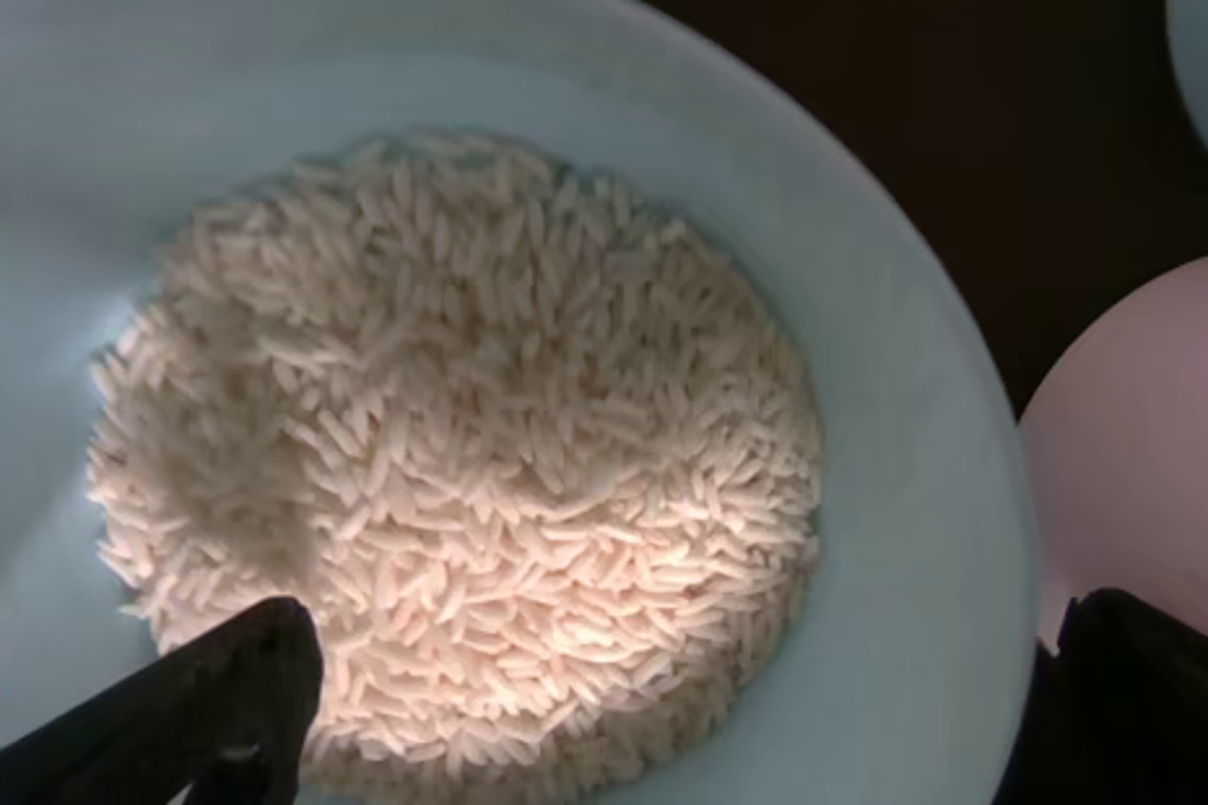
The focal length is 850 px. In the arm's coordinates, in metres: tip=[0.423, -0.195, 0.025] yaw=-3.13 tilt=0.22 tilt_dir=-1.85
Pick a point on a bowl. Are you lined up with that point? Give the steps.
Bowl: at (113, 68)
Spot straight below the gripper: (681, 581)
Gap right in the image ≈ -0.050 m
Gap up in the image ≈ 0.061 m
Image right, in the arm's axes = (cos(yaw), sin(yaw)) = (cos(-3.13), sin(-3.13)) = (-1.000, -0.012)
Image up, in the arm's axes = (-sin(yaw), cos(yaw)) = (0.012, -1.000)
Move = gap right × image right + gap up × image up = -0.050 × (-1.000, -0.012) + 0.061 × (0.012, -1.000) = (0.051, -0.060) m
New position = tip + move = (0.423, -0.195) + (0.051, -0.060) = (0.474, -0.255) m
Length of the move = √(0.051² + (-0.060)²) = 0.079 m
Lined up (within 0.02 m)? 0.079 ≥ 0.02, so no
